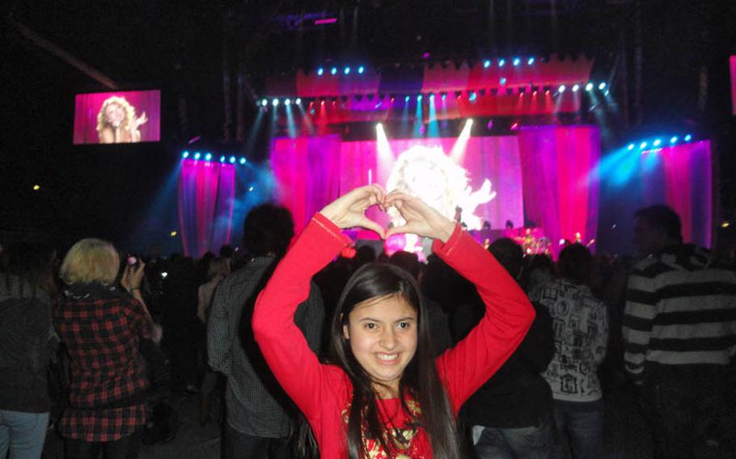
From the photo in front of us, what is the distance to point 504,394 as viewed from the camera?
2.46 m

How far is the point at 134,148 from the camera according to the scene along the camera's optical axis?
40.7 feet

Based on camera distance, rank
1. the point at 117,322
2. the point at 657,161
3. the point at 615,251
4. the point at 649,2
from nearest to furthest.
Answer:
the point at 117,322
the point at 649,2
the point at 657,161
the point at 615,251

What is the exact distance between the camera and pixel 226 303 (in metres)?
2.57

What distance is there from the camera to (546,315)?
250cm

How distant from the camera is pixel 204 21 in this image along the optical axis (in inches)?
394

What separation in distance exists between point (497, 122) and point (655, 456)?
35.6ft

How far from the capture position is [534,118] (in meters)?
12.4

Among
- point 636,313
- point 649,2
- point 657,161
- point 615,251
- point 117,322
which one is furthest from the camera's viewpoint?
point 615,251

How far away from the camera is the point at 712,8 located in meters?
9.14

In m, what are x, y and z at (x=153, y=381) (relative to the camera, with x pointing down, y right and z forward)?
(0.85, -1.20, 2.66)

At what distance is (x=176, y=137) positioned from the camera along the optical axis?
38.5 feet

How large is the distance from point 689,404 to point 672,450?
0.29 meters

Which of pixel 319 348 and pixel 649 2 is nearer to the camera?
pixel 319 348

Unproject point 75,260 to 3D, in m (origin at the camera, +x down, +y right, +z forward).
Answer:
(0.16, -1.49, 2.42)

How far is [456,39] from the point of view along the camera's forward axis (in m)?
10.2

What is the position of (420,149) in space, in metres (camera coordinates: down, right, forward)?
(-2.13, 1.40, 12.70)

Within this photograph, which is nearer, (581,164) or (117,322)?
(117,322)

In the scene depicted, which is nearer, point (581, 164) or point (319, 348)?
point (319, 348)

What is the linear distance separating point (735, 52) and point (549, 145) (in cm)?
418

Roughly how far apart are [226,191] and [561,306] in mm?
12331

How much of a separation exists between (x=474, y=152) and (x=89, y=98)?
32.7 feet

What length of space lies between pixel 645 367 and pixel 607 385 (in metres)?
3.26
